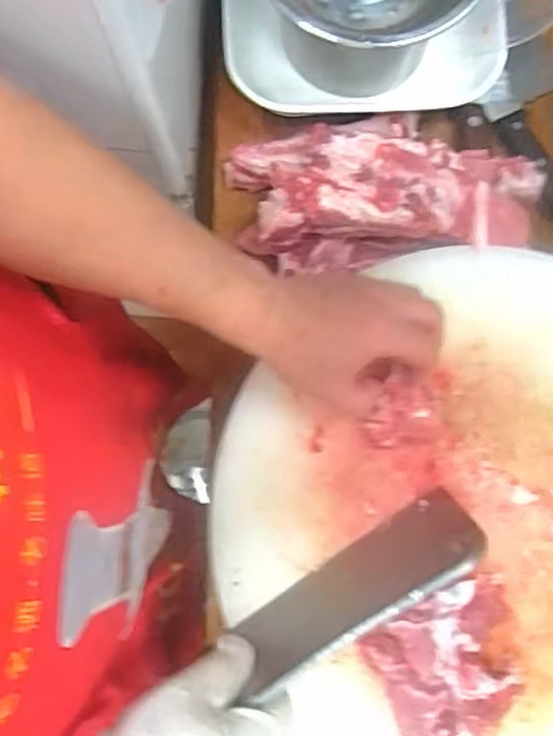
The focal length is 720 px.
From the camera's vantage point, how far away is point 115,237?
406 millimetres

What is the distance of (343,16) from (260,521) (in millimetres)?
409

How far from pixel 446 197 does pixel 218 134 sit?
0.758 ft

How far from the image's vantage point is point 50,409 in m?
0.361

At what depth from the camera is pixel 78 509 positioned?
14.16 inches

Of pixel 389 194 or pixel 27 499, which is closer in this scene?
pixel 27 499

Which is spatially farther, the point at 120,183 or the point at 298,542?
the point at 298,542

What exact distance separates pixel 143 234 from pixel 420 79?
0.367 metres

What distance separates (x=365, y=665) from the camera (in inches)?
21.08

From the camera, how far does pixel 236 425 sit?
0.544 m

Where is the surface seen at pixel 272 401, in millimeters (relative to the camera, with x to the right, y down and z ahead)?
(-2, 22, 546)

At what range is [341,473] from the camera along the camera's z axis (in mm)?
552

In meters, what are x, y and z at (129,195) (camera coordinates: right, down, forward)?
(-0.085, -0.102, 0.411)

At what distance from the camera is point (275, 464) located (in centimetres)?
54.7

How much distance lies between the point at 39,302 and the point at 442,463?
12.33 inches

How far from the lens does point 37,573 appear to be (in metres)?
0.323

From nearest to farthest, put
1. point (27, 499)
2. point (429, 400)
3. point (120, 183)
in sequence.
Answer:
point (27, 499) → point (120, 183) → point (429, 400)

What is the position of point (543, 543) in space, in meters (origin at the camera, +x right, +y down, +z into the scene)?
(0.198, 0.127, 0.551)

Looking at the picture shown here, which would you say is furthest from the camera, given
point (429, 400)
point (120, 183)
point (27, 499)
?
point (429, 400)

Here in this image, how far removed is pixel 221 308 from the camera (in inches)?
17.79

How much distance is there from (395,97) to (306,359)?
0.299m

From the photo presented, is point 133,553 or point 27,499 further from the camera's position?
point 133,553

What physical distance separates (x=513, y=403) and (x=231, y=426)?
0.714 ft
